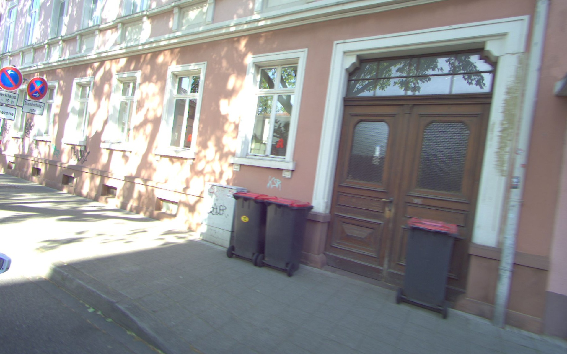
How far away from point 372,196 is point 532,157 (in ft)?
6.60

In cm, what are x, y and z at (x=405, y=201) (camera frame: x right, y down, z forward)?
(182, 24, 440)

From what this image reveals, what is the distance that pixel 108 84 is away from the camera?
8.61m

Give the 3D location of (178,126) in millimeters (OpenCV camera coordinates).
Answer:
(-2735, -1453, 7519)

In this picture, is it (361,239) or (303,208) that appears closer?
(303,208)

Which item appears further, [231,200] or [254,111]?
[254,111]

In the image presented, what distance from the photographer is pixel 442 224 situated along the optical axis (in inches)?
163

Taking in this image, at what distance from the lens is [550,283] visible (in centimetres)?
330

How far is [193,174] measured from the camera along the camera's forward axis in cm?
650

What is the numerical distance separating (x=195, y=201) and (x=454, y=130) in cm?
498

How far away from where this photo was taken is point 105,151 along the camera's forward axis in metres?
8.41

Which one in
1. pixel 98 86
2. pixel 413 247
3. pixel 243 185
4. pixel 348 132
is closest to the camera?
pixel 413 247

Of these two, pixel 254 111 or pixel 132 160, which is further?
pixel 132 160

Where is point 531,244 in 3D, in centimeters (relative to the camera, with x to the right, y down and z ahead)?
(293, 69, 346)

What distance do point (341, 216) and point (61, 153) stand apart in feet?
32.7

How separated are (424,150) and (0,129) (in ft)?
56.5

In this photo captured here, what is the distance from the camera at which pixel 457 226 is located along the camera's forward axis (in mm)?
4026

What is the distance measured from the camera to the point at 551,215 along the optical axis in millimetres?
3376

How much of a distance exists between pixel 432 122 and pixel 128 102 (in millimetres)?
7844

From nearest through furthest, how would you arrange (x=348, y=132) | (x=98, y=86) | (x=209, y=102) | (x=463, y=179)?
(x=463, y=179) < (x=348, y=132) < (x=209, y=102) < (x=98, y=86)

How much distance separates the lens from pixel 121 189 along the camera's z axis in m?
7.80

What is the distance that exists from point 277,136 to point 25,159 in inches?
436

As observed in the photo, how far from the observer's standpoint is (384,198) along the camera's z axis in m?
4.56
